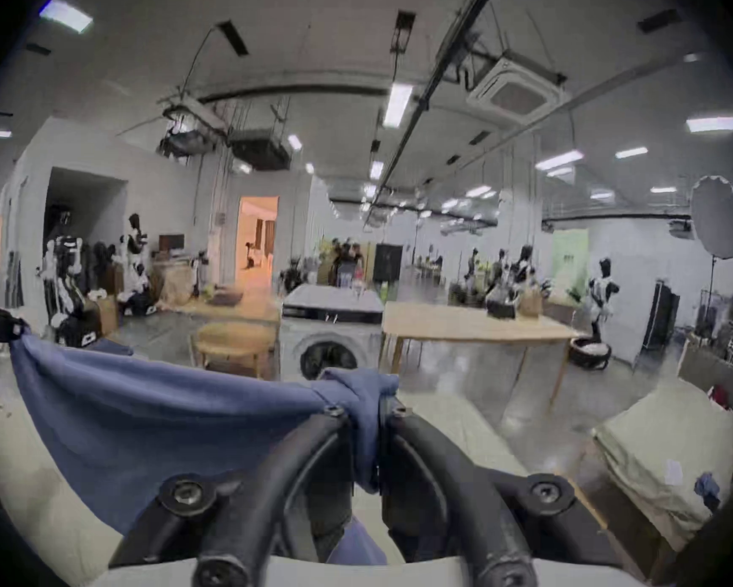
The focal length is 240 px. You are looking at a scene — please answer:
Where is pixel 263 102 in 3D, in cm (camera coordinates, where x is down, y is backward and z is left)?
(-521.4, -478.9, 280.8)

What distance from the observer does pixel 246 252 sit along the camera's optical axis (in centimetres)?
594.6

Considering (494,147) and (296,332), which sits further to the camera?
(494,147)

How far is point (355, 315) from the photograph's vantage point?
132.0cm

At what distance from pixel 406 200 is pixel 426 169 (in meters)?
1.50

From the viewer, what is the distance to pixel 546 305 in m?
3.51

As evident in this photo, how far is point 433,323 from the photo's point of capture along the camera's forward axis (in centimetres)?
156.3

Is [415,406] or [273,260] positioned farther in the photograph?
[273,260]

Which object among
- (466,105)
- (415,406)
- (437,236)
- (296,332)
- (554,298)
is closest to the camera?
(415,406)

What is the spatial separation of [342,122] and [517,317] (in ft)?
23.62

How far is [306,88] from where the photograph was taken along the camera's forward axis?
2.75 m

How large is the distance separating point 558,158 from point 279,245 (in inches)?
262.44

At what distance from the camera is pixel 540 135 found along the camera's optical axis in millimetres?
4641

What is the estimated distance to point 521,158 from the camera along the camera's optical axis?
4.93 m

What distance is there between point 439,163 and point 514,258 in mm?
4751

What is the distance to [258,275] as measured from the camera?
6.10 m

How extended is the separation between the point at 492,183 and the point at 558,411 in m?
7.09

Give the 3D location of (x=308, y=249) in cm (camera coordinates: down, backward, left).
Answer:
(-120.2, -644.2, 158.7)

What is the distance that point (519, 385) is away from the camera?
6.897 ft

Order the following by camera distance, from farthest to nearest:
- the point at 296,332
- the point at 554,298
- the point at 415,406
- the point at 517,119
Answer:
the point at 554,298
the point at 517,119
the point at 296,332
the point at 415,406

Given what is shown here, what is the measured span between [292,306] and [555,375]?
119.96 inches

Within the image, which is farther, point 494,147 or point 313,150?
point 313,150

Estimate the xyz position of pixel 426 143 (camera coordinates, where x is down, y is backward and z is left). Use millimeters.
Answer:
(-5132, -7034, -2075)
